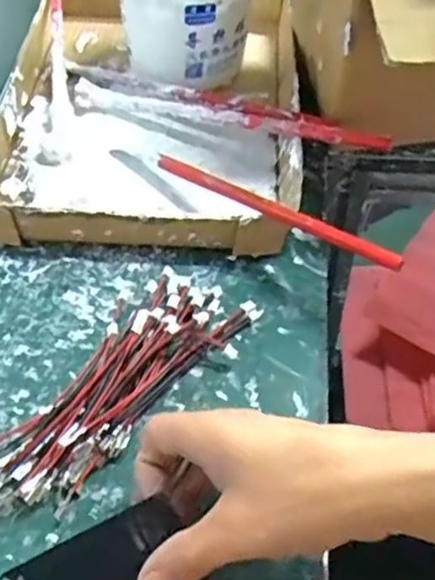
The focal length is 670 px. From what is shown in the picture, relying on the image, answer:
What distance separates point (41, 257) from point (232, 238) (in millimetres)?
137

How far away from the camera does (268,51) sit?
2.106 ft

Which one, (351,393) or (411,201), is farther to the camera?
(351,393)

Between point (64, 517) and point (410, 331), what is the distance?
72.5 centimetres

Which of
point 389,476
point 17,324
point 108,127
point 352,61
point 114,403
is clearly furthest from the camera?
point 108,127

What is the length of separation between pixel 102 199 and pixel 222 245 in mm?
102

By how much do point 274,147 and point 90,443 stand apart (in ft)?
0.954

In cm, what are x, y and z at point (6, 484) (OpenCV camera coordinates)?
(-11.8, 10.8, 36.5)

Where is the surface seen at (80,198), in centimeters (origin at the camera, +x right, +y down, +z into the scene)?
(-10.3, -6.8, 50.3)

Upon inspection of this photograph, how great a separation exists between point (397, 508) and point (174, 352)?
0.188m

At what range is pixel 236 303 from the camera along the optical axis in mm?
448

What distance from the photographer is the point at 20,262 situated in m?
0.471

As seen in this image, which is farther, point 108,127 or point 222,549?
point 108,127

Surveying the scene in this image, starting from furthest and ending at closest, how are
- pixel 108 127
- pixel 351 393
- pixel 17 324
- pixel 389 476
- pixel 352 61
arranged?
pixel 351 393
pixel 108 127
pixel 352 61
pixel 17 324
pixel 389 476

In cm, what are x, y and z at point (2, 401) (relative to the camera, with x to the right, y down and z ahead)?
(-13.2, 6.8, 40.1)

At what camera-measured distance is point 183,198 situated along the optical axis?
1.657 ft

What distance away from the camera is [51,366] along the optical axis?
16.43 inches

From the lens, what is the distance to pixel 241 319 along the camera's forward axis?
16.96 inches

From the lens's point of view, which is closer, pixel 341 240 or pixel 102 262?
pixel 341 240

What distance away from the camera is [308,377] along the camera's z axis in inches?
16.21

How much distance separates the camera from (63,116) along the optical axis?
562 millimetres

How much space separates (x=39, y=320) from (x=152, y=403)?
10.1 cm

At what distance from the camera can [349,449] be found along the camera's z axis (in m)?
0.270
